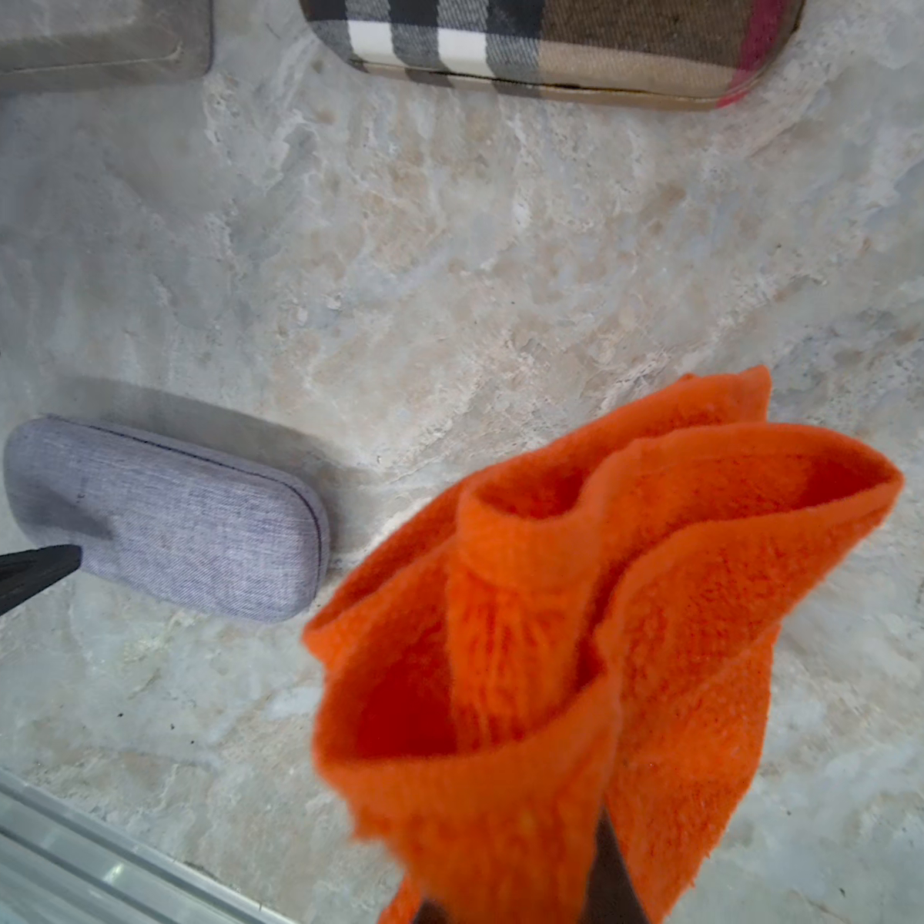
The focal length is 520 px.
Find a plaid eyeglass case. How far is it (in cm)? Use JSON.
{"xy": [641, 52], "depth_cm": 15.1}
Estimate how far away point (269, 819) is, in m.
0.27
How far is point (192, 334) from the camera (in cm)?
23.7
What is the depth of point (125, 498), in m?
0.21
